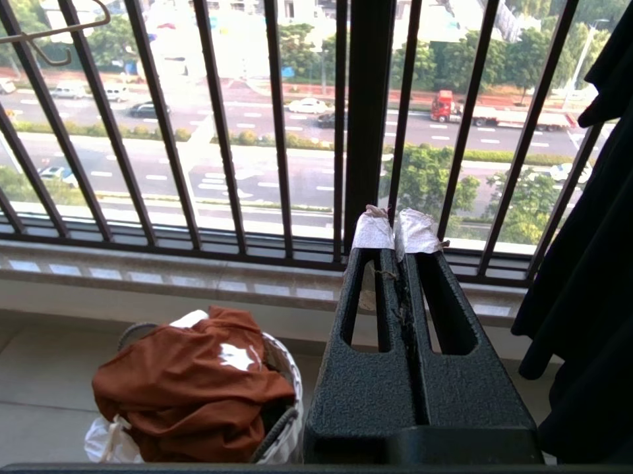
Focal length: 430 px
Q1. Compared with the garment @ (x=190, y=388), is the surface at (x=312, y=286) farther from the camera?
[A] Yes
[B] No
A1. [A] Yes

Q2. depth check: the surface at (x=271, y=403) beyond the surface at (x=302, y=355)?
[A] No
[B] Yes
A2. [A] No

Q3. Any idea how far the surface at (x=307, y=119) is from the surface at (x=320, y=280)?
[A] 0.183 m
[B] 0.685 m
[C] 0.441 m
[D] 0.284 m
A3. [C] 0.441 m

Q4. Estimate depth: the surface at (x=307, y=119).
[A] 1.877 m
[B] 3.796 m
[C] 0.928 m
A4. [C] 0.928 m

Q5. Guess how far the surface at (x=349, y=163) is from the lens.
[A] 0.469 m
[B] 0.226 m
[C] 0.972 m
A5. [C] 0.972 m

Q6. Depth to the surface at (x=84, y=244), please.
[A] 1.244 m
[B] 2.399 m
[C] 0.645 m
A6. [A] 1.244 m

